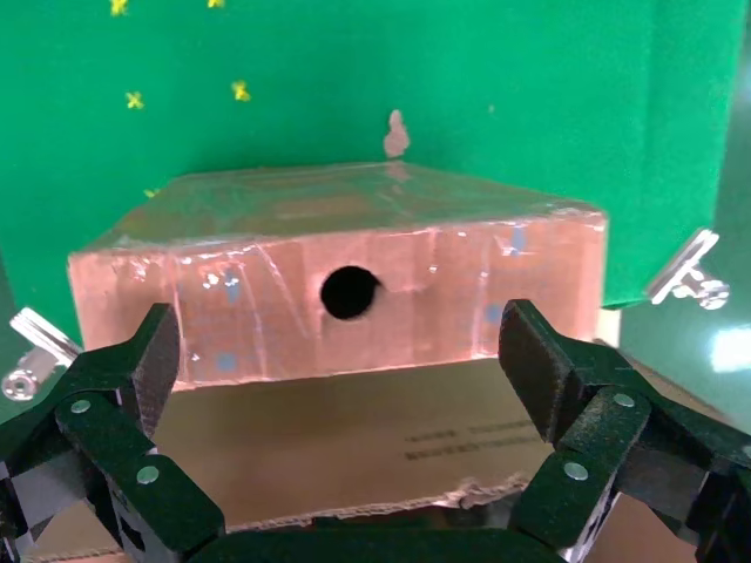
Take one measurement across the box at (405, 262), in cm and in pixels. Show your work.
Real size: about 16.7 cm
Edge pixels: (73, 291), (605, 246)
Apparent size = sqrt((605 - 73)^2 + (291 - 246)^2) = 534 px
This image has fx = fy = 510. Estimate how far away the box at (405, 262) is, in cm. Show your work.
Distance from the camera = focal length * real size / apparent size = 510 * 16.7 / 534 = 15.9 cm
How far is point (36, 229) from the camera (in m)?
0.385
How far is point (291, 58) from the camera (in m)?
0.363
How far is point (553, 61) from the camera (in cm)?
37.2
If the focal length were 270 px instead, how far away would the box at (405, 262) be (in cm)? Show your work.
Distance from the camera = focal length * real size / apparent size = 270 * 16.7 / 534 = 8.4 cm
